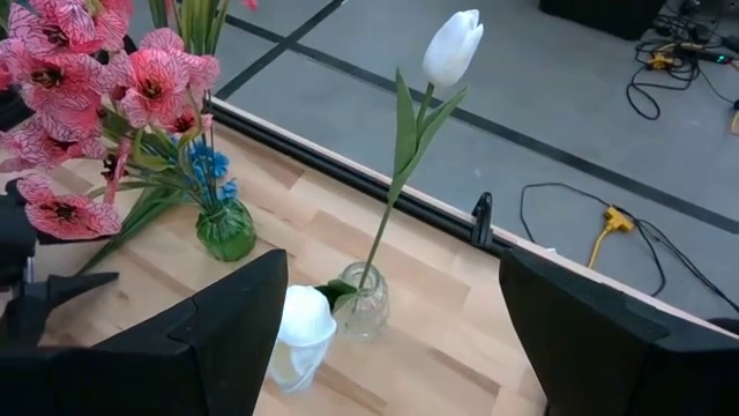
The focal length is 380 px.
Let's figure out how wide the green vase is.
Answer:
62 mm
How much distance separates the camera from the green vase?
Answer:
439 mm
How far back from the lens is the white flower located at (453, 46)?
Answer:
215 mm
